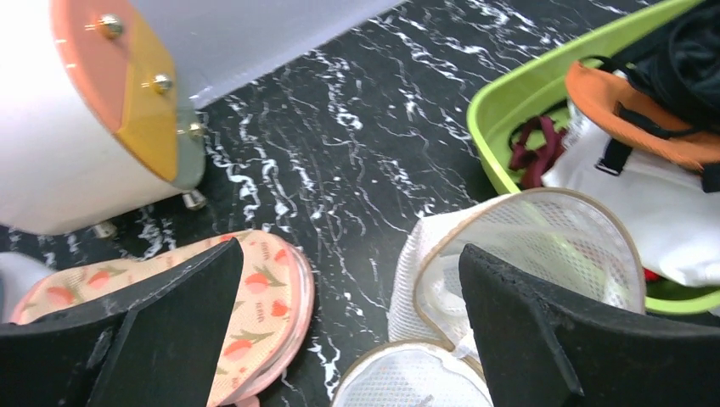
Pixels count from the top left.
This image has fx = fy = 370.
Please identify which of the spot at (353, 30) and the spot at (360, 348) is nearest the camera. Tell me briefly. The nearer one is the spot at (360, 348).
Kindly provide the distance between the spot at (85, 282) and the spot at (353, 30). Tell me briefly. Around 534 millimeters.
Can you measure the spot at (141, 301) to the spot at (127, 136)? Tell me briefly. approx 305 millimeters
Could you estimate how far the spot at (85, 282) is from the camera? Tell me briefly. About 424 millimeters.
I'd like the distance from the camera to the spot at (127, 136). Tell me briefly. 332 millimeters.
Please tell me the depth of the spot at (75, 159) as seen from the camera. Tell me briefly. It's 328 millimeters away.
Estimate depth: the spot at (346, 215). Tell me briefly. Close to 441 millimeters.
